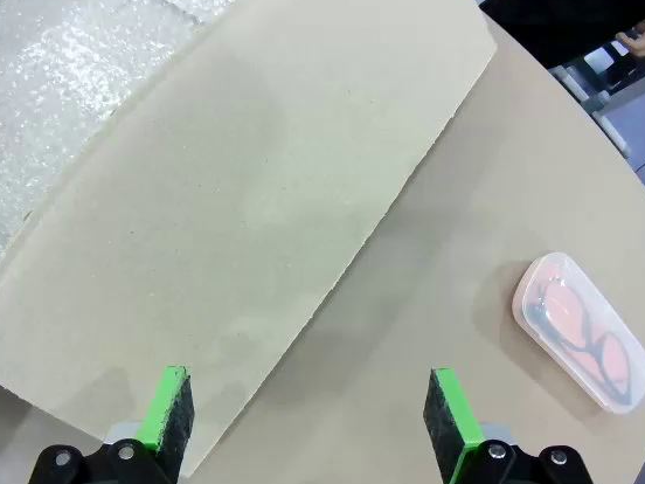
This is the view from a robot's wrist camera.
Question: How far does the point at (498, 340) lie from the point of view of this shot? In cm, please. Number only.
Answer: 26.9

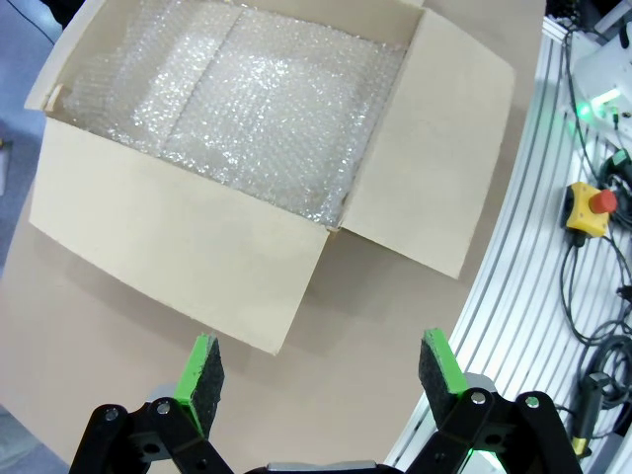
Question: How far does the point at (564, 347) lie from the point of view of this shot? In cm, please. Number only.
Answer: 51.6

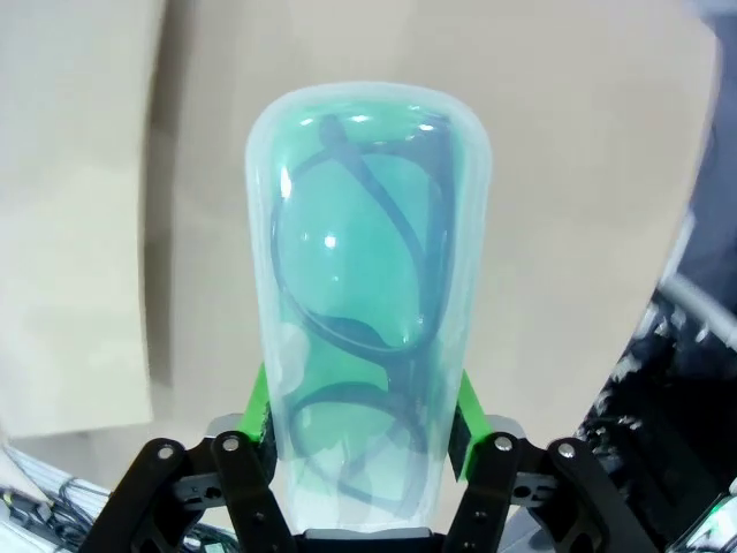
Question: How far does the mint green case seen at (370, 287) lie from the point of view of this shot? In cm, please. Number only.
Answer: 11.2

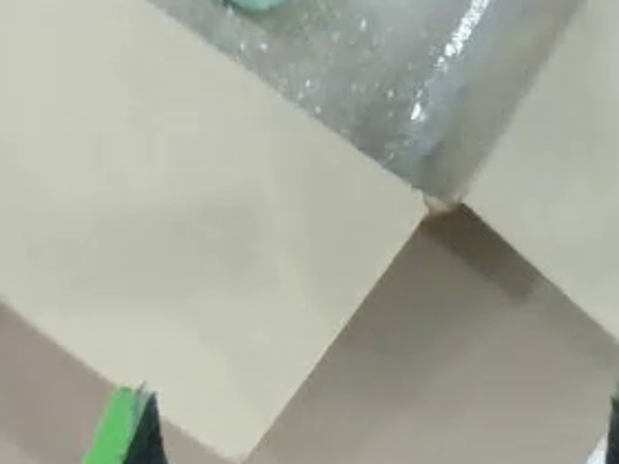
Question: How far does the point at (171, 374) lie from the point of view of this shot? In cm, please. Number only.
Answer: 30.8

